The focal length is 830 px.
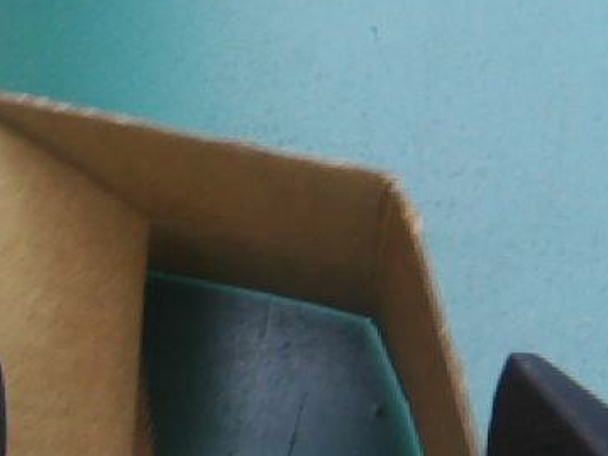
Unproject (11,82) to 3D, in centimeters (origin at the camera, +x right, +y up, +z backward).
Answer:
(-14.5, 7.2, -40.2)

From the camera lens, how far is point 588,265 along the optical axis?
371mm

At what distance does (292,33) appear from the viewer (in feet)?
1.32

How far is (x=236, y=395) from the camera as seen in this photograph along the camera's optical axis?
1.191 ft

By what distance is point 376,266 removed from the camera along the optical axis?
0.30m

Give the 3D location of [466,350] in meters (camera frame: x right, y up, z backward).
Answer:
(0.068, -0.051, -0.364)

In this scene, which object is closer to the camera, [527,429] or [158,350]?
[527,429]

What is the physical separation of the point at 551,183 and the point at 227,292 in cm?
15.1

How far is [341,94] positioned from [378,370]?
0.421 ft

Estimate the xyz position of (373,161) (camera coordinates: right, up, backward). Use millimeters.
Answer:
(32, 30, -386)

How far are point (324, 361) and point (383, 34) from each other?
15.7 centimetres

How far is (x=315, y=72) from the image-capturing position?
398 millimetres

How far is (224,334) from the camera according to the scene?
1.212 feet

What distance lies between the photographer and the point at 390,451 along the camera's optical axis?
356mm

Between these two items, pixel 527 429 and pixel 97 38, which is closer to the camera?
pixel 527 429

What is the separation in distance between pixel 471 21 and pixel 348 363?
171mm

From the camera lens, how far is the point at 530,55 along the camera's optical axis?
1.297 ft

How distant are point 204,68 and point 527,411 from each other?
31.6 centimetres

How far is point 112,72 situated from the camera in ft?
1.32

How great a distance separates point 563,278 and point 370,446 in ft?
0.36
